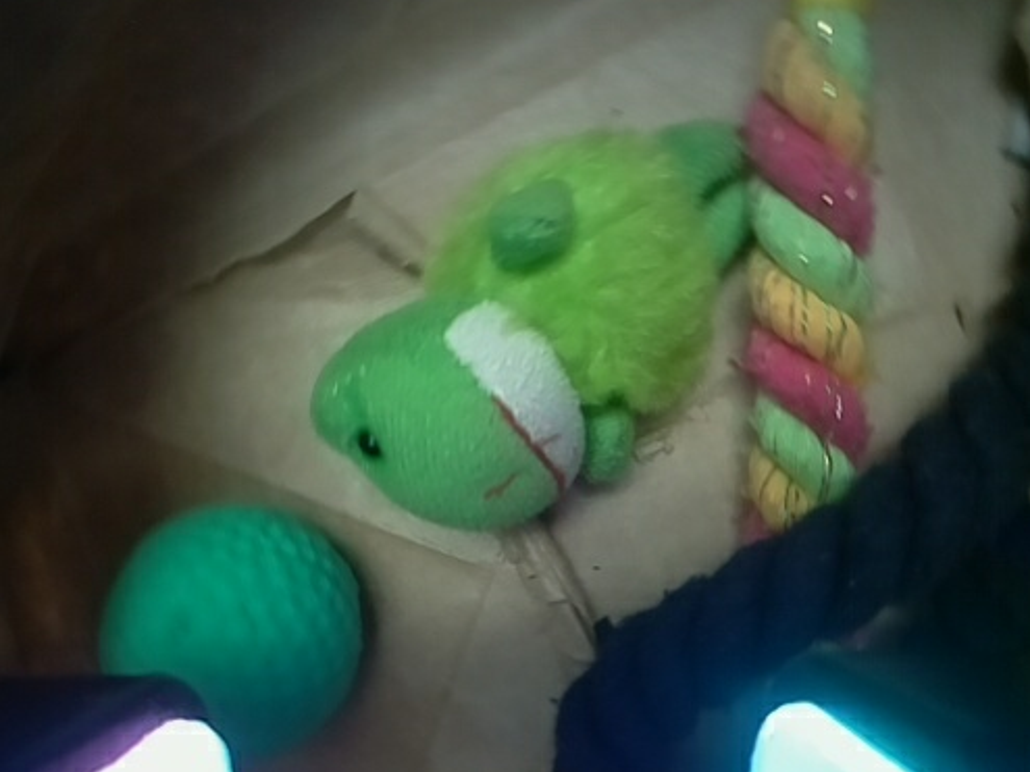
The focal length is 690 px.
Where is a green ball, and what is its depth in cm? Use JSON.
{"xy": [234, 602], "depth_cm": 9.7}
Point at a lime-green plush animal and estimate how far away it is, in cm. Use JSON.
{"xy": [558, 327], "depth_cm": 8.8}
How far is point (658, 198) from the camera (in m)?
0.088
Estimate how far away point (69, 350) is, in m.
0.134
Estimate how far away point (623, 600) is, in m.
0.117
